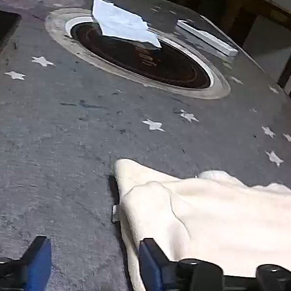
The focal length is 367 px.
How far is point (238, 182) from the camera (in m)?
0.315
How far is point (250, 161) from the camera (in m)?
0.387
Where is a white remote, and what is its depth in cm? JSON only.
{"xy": [206, 38], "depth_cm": 78.1}
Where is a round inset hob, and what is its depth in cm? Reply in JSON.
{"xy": [142, 56], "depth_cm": 56.3}
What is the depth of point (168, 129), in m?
0.382
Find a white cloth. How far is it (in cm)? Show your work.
Pixel: (124, 22)
Edge pixels: (91, 13), (157, 37)
Apparent size = √((157 - 91)² + (37 - 13)²) = 70 px
Real size ≈ 13.2 cm
Depth = focal length · real size / apparent size = 367 · 13.2 / 70 = 69.2 cm
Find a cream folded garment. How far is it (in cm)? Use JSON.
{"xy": [235, 229], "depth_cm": 25.2}
